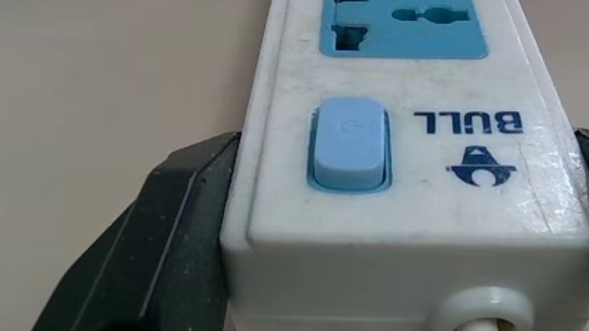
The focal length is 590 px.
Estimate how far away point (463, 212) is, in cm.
8.2
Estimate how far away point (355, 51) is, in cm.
11.5
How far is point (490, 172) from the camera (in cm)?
8.8
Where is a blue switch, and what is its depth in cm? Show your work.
Pixel: (350, 140)
Edge pixels: (312, 143), (387, 143)
Size in the image = 387 - 312 = 75 px
Physical size ≈ 1.1 cm
Distance from the camera = focal length · physical size / size in the image = 590 · 1.1 / 75 = 8.7 cm
